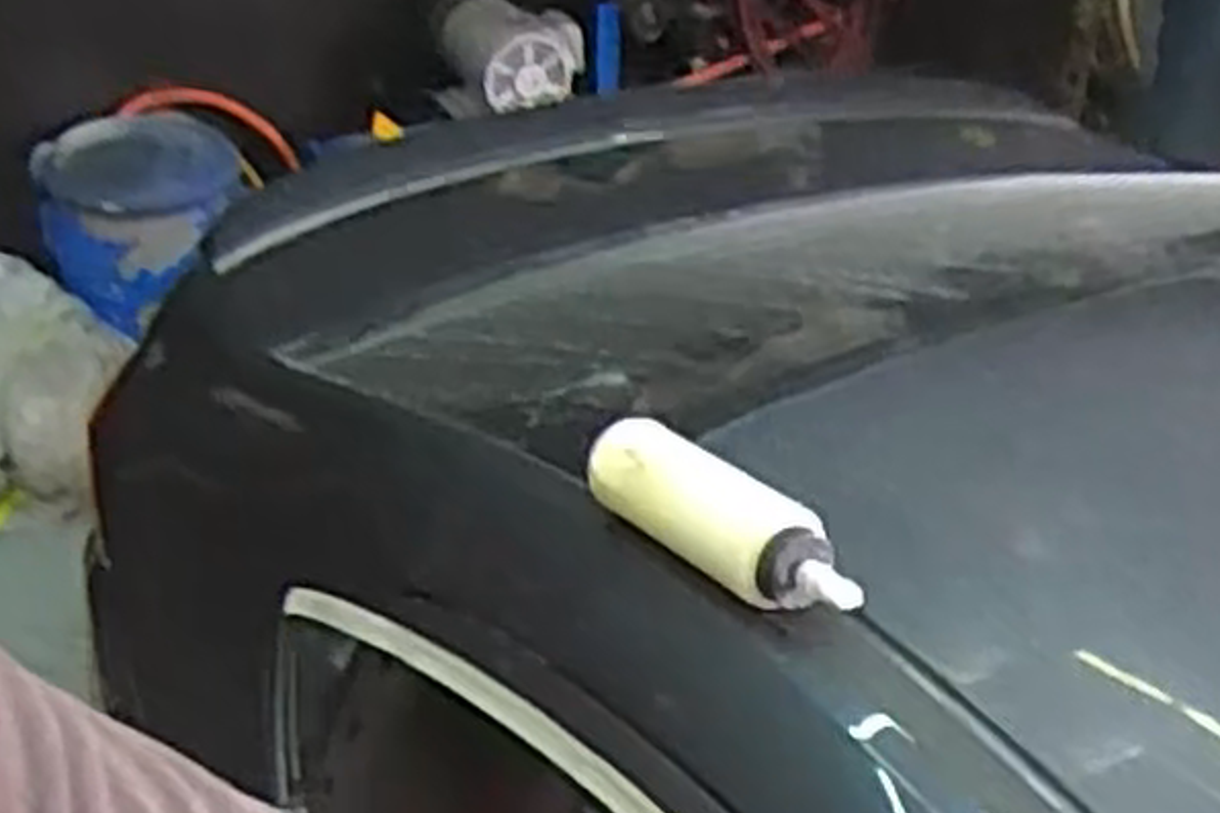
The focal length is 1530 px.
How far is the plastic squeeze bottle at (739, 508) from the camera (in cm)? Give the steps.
Edges: (590, 448), (863, 607)
Actual size ≈ 16.3 cm
Size in pixels = sqrt((863 - 590)^2 + (607 - 448)^2) = 316 px
Distance from the camera = focal length * actual size / size in pixels = 1530 * 16.3 / 316 = 78.9 cm
